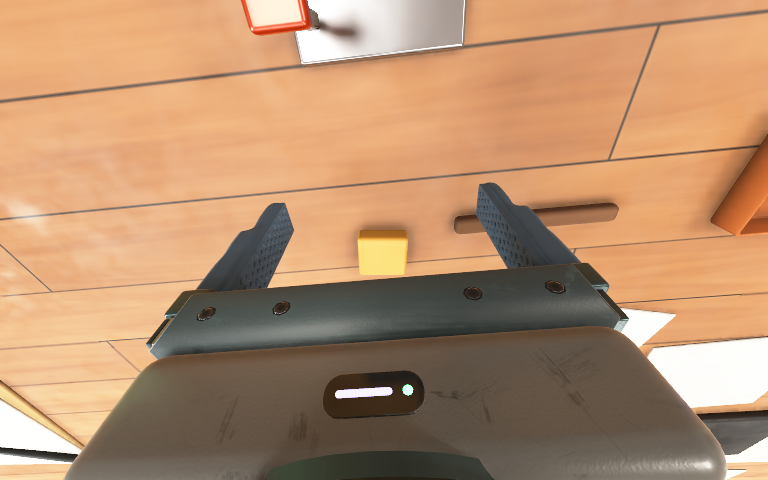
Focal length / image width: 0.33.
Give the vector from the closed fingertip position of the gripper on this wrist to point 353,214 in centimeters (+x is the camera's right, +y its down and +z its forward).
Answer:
(-3.0, -0.7, 12.0)

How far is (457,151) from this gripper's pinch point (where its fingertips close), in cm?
12.3

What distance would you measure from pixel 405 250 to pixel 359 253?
4.8cm

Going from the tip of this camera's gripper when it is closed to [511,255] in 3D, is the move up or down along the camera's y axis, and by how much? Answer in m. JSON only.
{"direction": "down", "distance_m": 0.026}

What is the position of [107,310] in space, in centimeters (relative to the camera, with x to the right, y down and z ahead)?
(-36.2, 9.2, 36.0)

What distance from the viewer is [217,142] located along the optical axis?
24.0 centimetres

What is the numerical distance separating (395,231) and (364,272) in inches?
2.25

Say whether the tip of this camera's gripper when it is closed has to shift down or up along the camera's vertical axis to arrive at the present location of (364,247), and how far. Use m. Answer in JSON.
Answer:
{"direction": "down", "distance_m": 0.027}

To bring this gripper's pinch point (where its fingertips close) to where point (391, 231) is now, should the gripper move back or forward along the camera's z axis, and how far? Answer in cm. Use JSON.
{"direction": "forward", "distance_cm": 12.5}

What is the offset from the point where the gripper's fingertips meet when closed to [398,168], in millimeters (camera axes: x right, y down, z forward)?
(15, -48, 92)

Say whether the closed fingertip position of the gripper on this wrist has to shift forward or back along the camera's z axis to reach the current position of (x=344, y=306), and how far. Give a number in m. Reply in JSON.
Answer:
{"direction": "back", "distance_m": 0.091}

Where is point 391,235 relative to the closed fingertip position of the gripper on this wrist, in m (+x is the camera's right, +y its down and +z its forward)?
(0.009, 0.014, 0.119)

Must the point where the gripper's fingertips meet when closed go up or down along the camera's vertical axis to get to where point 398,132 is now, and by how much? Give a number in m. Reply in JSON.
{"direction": "up", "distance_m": 0.074}

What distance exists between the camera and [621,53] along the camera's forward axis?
206 mm

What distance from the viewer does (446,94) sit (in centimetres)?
22.1

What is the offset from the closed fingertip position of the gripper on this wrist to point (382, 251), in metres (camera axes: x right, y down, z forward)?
(0.000, 0.031, 0.122)

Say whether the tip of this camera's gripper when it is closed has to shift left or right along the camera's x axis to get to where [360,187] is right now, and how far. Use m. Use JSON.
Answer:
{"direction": "left", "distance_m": 0.022}

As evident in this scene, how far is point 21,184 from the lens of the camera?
0.26 m

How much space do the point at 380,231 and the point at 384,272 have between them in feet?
0.15

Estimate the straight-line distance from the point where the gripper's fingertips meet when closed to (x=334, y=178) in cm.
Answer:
11.4
